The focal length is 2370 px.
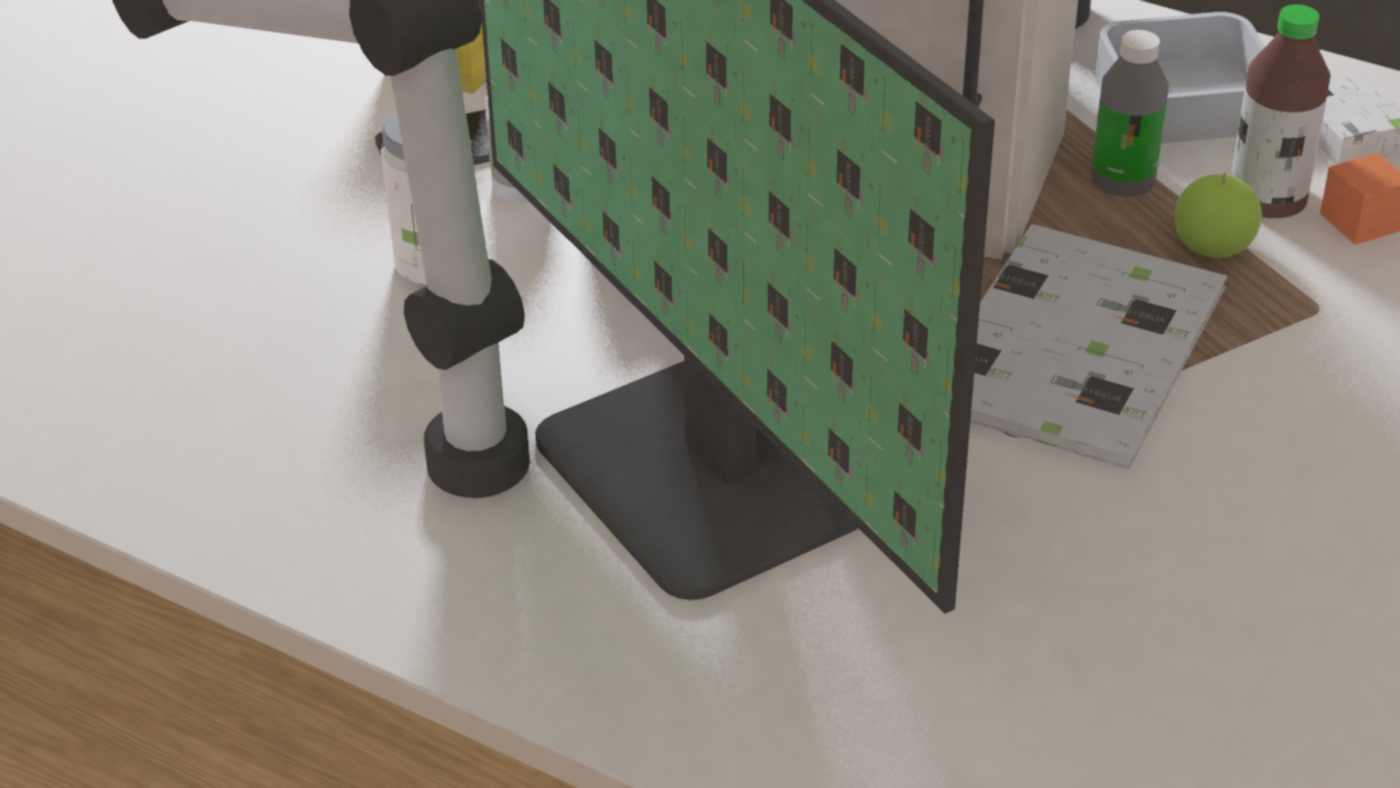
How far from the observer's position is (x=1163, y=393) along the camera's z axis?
69.22 inches

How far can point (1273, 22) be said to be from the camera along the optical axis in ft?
7.709

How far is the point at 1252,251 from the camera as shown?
191.4 cm

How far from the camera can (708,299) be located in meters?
1.583

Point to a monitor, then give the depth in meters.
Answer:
(760, 271), 1.502 meters

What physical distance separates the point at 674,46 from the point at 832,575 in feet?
1.267

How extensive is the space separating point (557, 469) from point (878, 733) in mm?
333

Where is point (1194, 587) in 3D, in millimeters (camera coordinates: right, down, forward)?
(338, 132, 1620)

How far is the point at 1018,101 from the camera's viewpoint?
182.3 centimetres

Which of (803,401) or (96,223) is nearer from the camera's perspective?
(803,401)

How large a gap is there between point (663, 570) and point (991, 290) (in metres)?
0.399

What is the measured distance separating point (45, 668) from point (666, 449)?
3.414 feet

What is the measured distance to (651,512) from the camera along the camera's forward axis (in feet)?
5.476

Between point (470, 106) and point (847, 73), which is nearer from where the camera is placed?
point (847, 73)

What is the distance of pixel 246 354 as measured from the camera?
1.826 metres

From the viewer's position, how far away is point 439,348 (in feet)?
5.294

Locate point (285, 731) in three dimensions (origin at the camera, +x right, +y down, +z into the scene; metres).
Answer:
(-0.422, 0.344, 2.413)

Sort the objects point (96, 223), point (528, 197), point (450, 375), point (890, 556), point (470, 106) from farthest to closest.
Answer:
point (470, 106) > point (96, 223) > point (528, 197) > point (450, 375) > point (890, 556)

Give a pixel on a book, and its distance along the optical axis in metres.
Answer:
(1086,343), 1.805 metres
